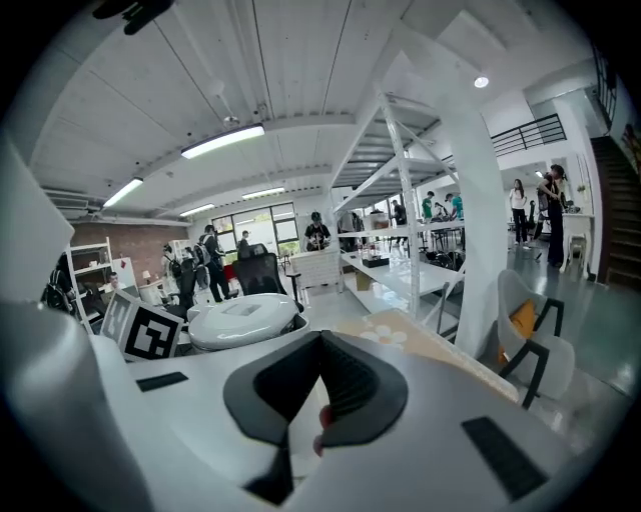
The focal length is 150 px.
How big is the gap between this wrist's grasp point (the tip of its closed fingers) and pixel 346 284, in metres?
2.49

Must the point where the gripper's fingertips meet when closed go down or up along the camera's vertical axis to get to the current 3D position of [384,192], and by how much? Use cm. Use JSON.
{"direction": "up", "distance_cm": 77.4}

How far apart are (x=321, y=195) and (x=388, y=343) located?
15.506 ft

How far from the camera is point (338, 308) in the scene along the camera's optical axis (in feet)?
6.88

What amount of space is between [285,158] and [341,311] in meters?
3.27

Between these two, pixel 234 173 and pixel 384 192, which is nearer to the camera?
pixel 384 192

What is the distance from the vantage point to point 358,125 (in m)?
1.87

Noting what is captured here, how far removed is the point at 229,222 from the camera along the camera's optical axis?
425.6 cm

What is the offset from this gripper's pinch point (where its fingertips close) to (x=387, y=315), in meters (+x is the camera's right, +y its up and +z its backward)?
(0.314, -0.224, -0.543)

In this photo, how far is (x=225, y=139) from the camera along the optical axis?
144.3cm

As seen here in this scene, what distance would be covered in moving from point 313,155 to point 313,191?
1.52 m

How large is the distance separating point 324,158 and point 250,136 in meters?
2.14

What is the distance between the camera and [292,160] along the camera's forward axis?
3.13 m

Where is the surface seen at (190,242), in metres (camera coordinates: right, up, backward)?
(-4.309, 0.461, -4.097)

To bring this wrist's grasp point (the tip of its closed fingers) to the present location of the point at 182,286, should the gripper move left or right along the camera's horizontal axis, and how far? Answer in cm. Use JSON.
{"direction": "left", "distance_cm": 165.3}

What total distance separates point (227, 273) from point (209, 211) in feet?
8.33

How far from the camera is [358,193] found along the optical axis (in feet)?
4.49

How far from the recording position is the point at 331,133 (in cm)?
231.9

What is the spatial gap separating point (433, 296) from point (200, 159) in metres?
4.14

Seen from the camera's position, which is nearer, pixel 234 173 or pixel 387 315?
pixel 387 315

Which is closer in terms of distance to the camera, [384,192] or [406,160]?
[406,160]

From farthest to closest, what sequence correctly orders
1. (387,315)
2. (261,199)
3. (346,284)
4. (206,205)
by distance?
(261,199) → (206,205) → (346,284) → (387,315)

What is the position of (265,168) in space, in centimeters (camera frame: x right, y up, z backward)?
(-132.4, 211.1, -321.7)

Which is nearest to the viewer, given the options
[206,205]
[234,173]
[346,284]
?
[346,284]

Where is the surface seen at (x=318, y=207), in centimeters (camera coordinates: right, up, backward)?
(-7.0, 155.0, -465.7)

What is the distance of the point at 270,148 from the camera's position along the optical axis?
246.6 centimetres

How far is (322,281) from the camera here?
2.67 m
